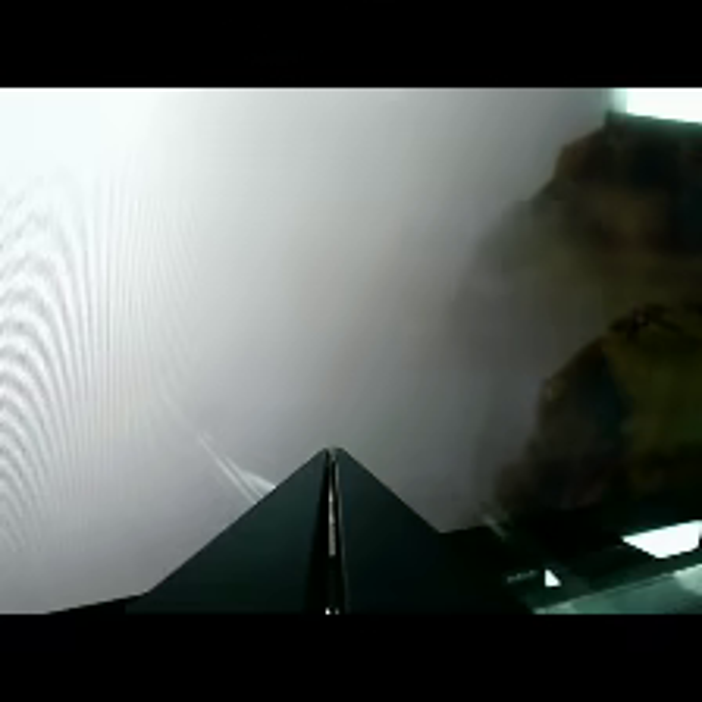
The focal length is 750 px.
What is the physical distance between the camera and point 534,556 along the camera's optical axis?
0.553 m

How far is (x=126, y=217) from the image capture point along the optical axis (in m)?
0.341

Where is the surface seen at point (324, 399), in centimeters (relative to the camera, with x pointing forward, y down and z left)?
(41.9, 2.0, 0.2)

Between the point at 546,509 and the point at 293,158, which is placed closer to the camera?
the point at 293,158

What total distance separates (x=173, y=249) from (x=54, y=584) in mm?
181

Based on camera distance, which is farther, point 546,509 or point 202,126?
point 546,509

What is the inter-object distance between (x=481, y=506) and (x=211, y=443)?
204mm

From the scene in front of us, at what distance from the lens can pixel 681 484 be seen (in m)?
0.604

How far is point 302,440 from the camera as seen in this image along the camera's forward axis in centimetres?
42.1

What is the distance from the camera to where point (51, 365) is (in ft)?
1.140

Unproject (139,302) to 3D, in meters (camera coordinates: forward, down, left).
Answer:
(0.360, -0.029, 0.090)

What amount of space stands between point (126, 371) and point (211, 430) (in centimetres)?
5.7

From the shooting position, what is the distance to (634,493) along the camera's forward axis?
1.903 ft

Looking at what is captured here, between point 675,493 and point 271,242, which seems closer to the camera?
point 271,242

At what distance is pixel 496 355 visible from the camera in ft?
1.531

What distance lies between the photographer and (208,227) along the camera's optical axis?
0.360 metres

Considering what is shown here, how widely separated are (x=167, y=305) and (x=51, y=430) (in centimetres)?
8.1

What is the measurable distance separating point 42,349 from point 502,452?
0.973 feet

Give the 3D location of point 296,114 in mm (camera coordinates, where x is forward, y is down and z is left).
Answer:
(358, -119, 15)

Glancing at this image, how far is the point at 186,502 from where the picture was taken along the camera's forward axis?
40.2cm

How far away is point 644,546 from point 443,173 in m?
0.374
